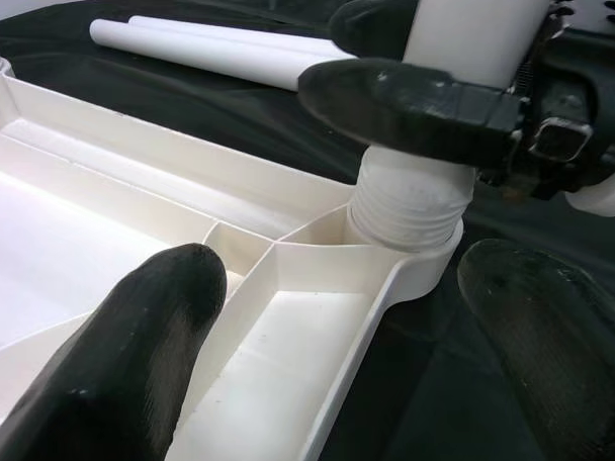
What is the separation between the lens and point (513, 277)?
0.268ft

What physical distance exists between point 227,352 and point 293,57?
344 millimetres

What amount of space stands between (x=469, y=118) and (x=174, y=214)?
0.564ft

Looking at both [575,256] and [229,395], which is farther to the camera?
[575,256]

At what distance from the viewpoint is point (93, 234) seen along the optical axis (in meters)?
0.26

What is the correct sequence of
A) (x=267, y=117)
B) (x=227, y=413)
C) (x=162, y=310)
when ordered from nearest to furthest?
(x=162, y=310) < (x=227, y=413) < (x=267, y=117)

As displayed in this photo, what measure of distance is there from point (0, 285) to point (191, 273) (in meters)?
0.22

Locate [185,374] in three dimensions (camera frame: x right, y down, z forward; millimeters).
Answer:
(-23, 27, 76)

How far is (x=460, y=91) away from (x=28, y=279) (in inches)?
9.86

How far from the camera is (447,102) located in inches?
4.30

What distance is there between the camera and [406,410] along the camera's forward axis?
192 millimetres

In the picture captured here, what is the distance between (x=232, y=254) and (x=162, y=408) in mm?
163

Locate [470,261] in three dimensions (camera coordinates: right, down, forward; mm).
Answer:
(39, 7, 96)

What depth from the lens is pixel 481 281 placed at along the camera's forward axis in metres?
0.09

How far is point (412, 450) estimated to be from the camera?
6.97 inches

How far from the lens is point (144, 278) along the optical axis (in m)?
0.07

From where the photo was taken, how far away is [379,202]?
0.20 m

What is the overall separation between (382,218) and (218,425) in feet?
0.40

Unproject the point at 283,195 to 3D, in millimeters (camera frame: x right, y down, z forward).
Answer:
(-16, -23, 277)

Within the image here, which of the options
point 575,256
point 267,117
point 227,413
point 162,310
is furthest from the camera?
point 267,117

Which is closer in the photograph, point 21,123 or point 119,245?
point 119,245

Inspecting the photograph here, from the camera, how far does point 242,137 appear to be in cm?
38.5

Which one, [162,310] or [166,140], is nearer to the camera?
[162,310]
